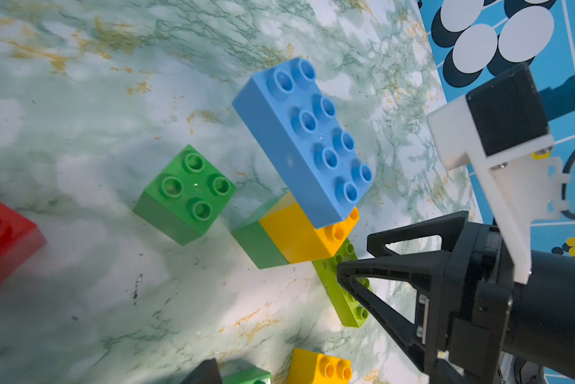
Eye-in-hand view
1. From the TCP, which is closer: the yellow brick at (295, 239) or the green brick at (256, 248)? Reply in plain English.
The yellow brick is closer.
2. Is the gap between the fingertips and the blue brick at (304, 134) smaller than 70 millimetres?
No.
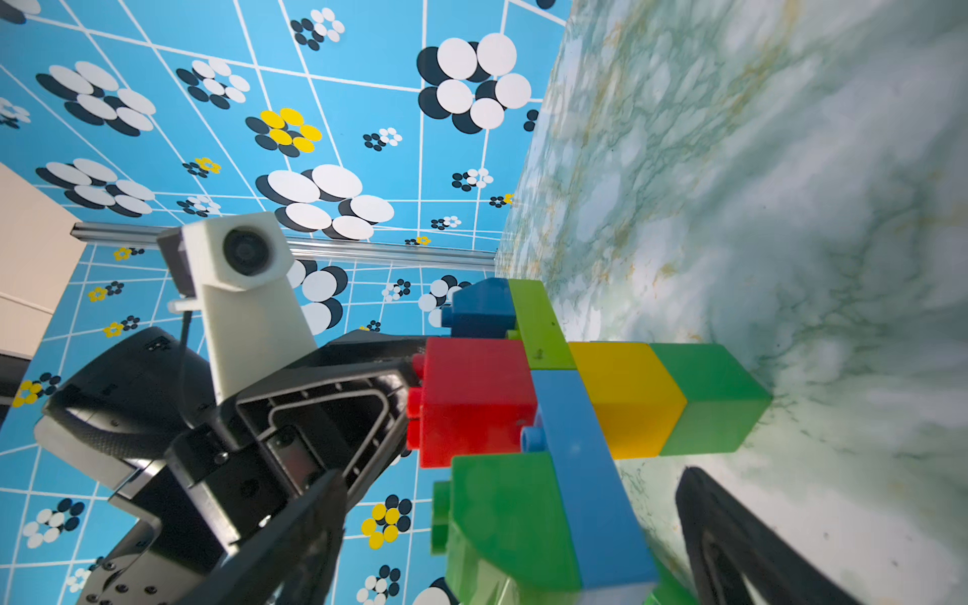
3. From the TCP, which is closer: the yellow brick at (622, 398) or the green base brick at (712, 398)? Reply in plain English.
The yellow brick is closer.
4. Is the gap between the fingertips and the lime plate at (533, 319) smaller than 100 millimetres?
Yes.
